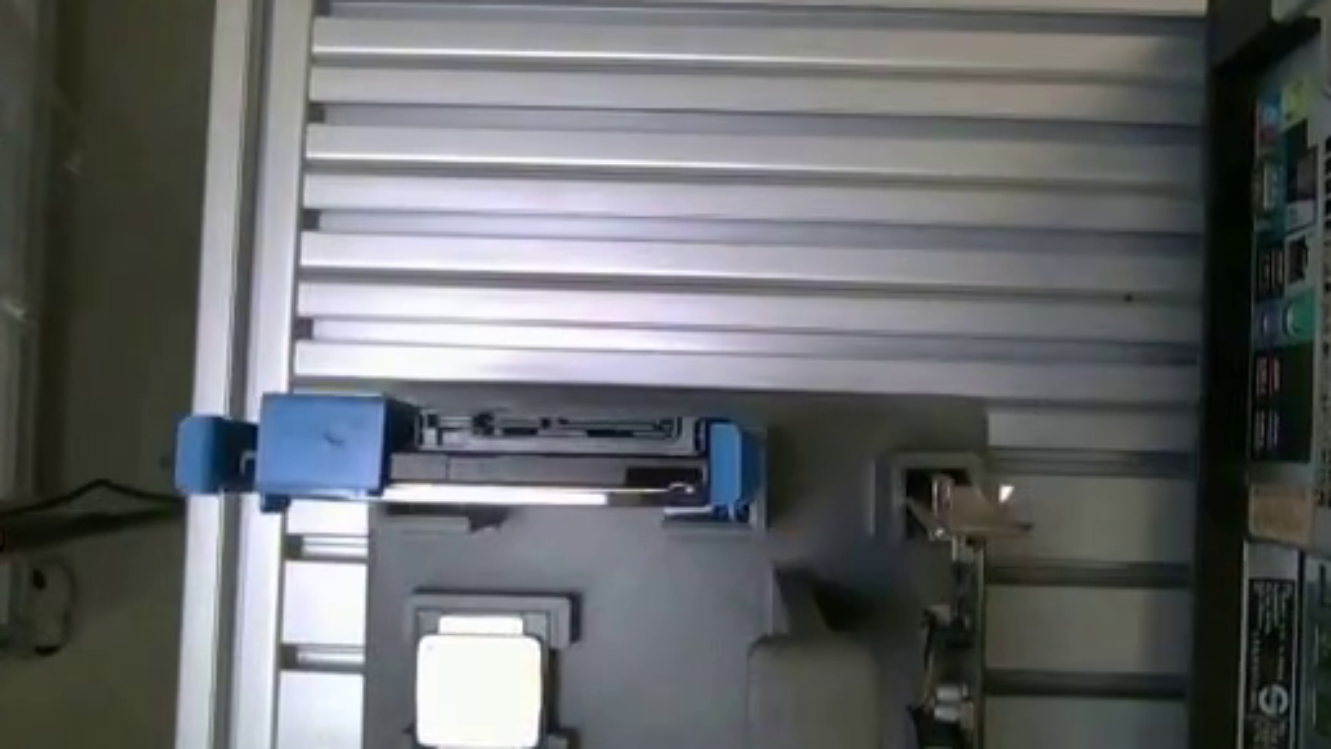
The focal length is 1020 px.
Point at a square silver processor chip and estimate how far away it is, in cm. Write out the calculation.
Location: (477, 678)
Edge pixels: (415, 697), (544, 697)
Size in pixels = 544 - 415 = 129 px
Actual size ≈ 4.4 cm
Distance = focal length · actual size / size in pixels = 1020 · 4.4 / 129 = 34.8 cm
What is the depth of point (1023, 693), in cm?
36.0
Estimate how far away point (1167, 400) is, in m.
0.362
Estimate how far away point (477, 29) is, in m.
0.375
